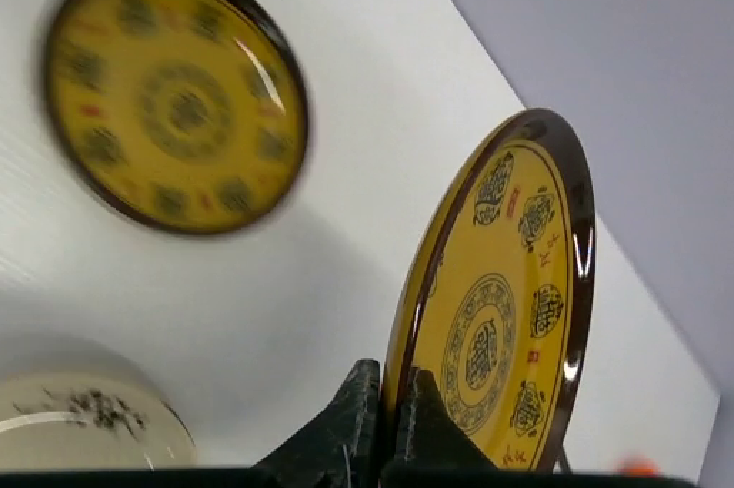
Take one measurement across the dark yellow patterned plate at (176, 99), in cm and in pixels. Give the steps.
True size: about 14.6 cm
Edges: (46, 100), (306, 100)
Size in pixels = 306 - 46 = 260 px
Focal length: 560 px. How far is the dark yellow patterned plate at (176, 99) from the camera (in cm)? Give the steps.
Depth = focal length * true size / size in pixels = 560 * 14.6 / 260 = 31.4 cm
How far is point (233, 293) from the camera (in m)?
0.350
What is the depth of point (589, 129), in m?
0.534
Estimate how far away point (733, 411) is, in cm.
95.8
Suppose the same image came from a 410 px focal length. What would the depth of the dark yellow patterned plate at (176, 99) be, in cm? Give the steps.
Depth = focal length * true size / size in pixels = 410 * 14.6 / 260 = 23.0 cm
